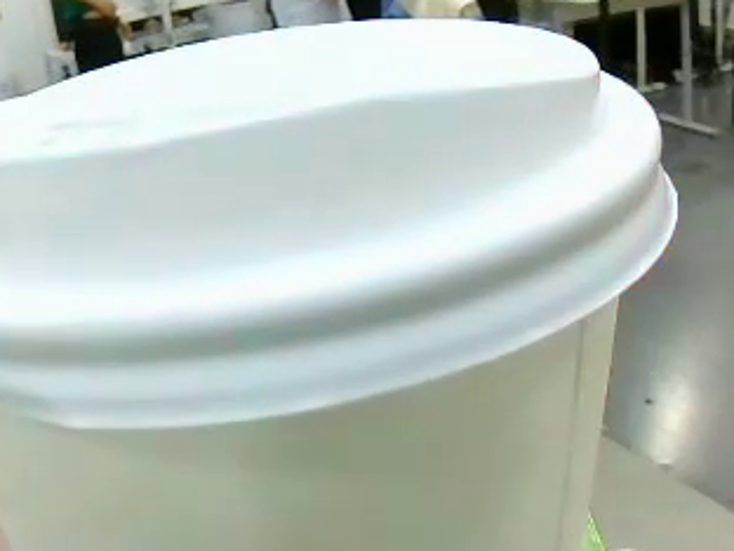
Between the surface at (48,62) and the surface at (685,76), which is further from where the shot was taken? Answer in a sentence. Of the pair the surface at (685,76) and the surface at (48,62), the one farther out is the surface at (48,62).
How far is the surface at (681,161) from where the picture was taken? Answer in metres. Roughly is fine. Answer in a sentence. From the viewpoint of this photo, the surface at (681,161) is 4.3 m away.
Is the separation between the surface at (196,1) and the camera under 9 m? Answer yes or no. yes
What is the depth value of the surface at (655,413)? Answer in metres. Roughly is fine. Answer in a sentence. The range from the camera to the surface at (655,413) is 2.4 m.
How far do you reckon the surface at (685,76) is from the surface at (321,505)? Answer in metres. Roughly is fine. Answer in a sentence. From the surface at (685,76) to the surface at (321,505) it is 5.1 m.
Please compute the straight-line distance between the surface at (655,413) and the surface at (681,161). Answer in metres. Roughly is fine. Answer in a sentence. As the crow flies, the surface at (655,413) to the surface at (681,161) is 2.3 m.
Please estimate how far the surface at (172,514) lies from the surface at (196,1). Answer in metres. Roughly is fine. Answer in a sentence. Taking depth into account, the surface at (172,514) and the surface at (196,1) are 5.2 m apart.
